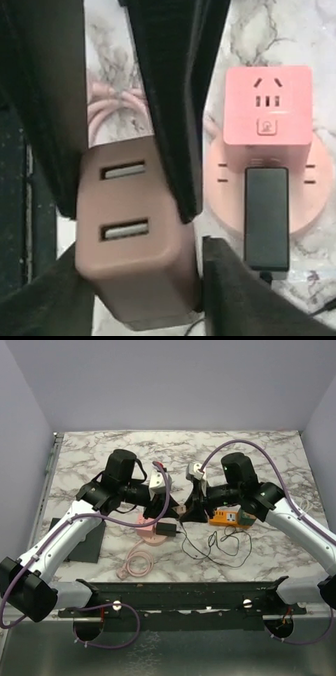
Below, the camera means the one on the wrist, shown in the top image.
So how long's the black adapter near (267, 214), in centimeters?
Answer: 7.2 cm
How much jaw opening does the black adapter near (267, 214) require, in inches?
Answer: 1.1 in
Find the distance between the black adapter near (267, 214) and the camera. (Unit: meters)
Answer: 0.316 m
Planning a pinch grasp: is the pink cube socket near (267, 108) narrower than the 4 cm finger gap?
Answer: no
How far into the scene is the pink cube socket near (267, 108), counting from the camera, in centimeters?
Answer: 32.2 cm
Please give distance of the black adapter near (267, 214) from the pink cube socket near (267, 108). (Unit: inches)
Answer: 2.8 in
